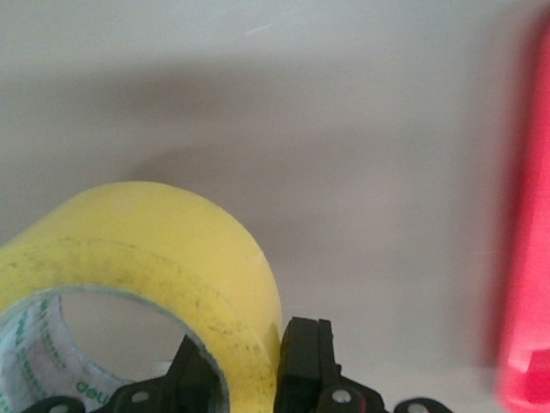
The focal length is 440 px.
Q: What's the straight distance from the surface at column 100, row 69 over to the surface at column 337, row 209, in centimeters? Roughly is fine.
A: 17 cm
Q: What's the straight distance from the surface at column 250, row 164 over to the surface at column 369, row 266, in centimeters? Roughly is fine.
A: 12 cm
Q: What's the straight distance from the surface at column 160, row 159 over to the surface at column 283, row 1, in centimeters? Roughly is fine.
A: 12 cm
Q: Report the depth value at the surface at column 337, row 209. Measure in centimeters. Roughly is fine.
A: 30 cm
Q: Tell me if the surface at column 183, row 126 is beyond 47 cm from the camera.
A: No
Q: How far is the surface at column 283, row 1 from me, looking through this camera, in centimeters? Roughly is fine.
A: 25 cm
